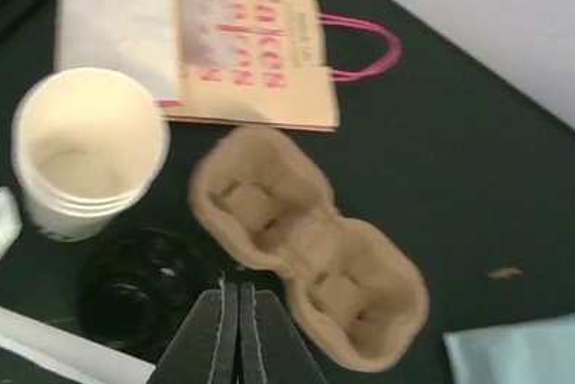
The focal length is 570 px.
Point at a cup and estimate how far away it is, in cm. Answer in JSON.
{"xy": [90, 132], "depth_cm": 40.8}
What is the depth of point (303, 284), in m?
0.436
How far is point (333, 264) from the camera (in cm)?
48.9
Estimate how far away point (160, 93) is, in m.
0.500
